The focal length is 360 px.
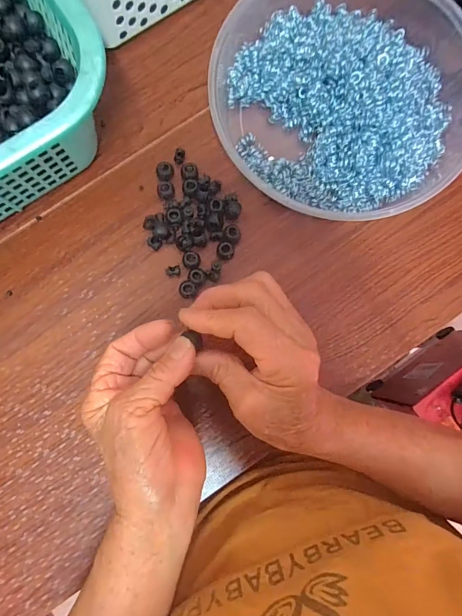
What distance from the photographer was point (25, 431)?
0.952 feet

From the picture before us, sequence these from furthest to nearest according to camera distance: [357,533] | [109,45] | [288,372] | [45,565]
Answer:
[109,45] → [45,565] → [357,533] → [288,372]

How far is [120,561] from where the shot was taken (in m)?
0.20

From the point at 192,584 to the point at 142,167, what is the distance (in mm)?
345

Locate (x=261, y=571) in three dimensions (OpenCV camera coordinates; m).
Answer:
(0.020, 0.180, 0.236)

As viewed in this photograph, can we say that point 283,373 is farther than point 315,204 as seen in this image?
No

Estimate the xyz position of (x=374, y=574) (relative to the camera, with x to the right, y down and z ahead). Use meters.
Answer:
(0.083, 0.155, 0.204)

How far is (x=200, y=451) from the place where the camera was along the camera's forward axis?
0.23m

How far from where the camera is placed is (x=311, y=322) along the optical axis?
316 mm

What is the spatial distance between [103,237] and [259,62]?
209mm

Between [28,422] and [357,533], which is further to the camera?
[28,422]

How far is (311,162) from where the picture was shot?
1.073ft

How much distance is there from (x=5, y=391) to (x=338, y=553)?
0.941ft

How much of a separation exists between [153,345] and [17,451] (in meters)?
0.17

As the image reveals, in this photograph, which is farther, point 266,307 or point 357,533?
point 357,533

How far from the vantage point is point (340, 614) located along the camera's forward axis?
192 mm

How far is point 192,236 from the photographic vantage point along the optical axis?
307 mm

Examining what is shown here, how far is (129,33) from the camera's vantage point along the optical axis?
0.33m

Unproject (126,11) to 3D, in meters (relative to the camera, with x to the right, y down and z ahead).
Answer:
(-0.091, -0.254, 0.314)

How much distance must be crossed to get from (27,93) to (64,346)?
0.647 feet

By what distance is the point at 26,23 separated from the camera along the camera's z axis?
26.7 cm

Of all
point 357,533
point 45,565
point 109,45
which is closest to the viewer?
point 357,533

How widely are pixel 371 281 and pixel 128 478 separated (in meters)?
0.26
